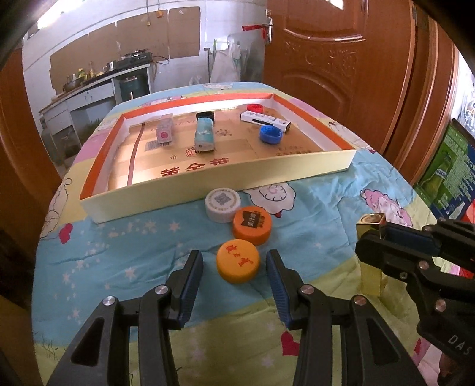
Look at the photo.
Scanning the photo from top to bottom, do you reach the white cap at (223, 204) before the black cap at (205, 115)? No
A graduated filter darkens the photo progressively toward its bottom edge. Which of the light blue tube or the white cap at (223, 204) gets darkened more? The white cap
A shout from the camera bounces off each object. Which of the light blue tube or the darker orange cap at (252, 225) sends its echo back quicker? The darker orange cap
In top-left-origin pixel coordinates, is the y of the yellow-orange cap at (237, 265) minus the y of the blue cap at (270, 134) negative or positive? Positive
